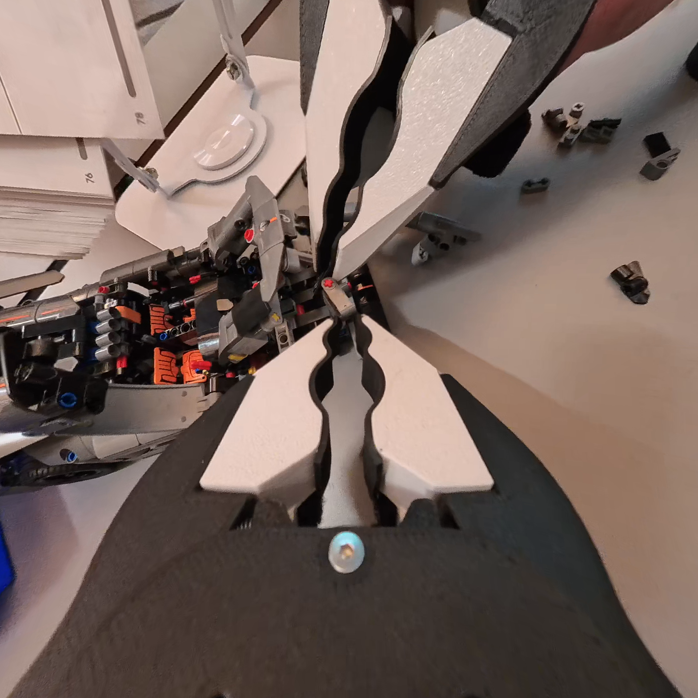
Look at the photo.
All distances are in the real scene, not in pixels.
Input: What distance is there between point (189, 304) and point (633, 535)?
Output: 25.4 centimetres.
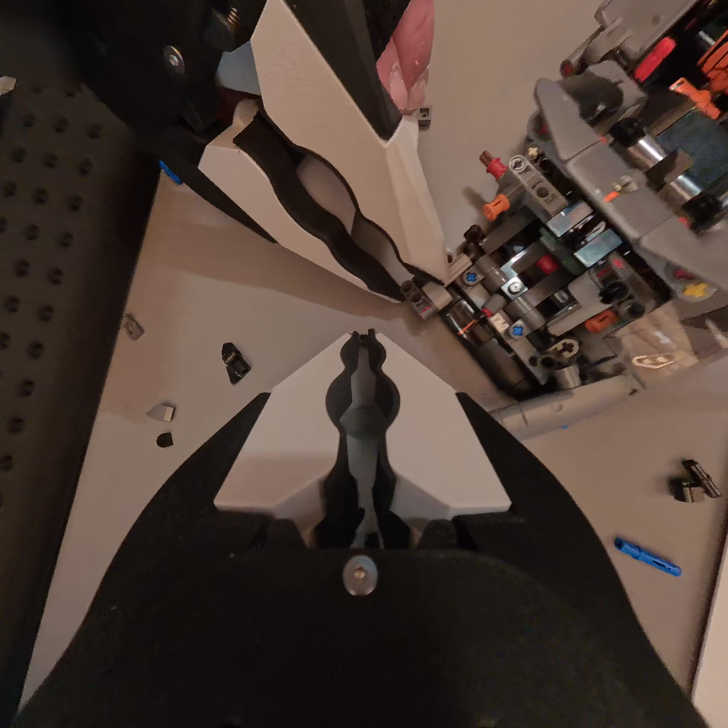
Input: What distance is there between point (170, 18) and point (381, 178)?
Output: 6.7 centimetres.
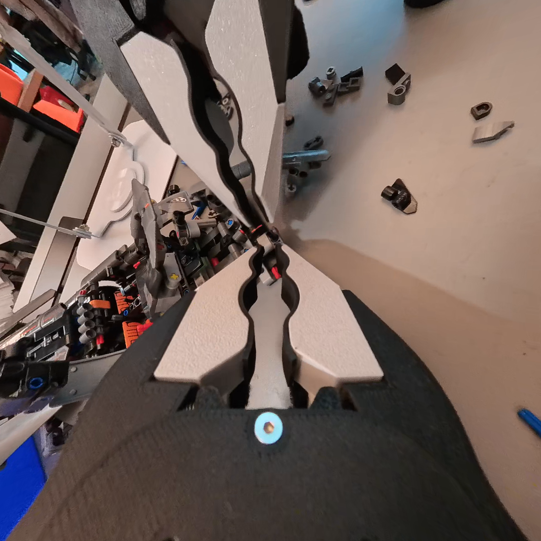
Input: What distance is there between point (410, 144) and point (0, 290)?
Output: 28.1 centimetres.
